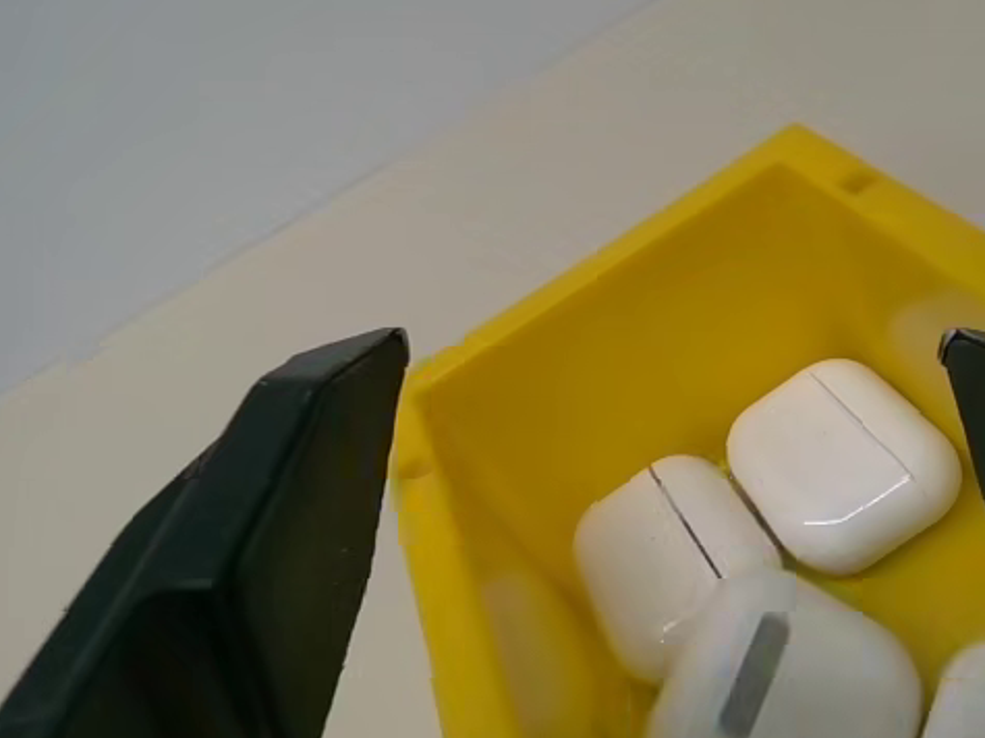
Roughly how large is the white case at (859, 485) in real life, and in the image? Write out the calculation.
Actual size ≈ 4.8 cm
Edges: (788, 382), (900, 544)
Apparent size = √((900 - 788)² + (544 - 382)²) = 197 px
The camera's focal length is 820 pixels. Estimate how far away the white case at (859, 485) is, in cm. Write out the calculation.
Depth = focal length · actual size / apparent size = 820 · 4.8 / 197 = 20.0 cm
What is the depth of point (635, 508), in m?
0.208
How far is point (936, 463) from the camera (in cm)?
18.1
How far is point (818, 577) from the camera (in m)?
0.194
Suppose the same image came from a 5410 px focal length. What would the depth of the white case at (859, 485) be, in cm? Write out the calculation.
Depth = focal length · actual size / apparent size = 5410 · 4.8 / 197 = 131.8 cm
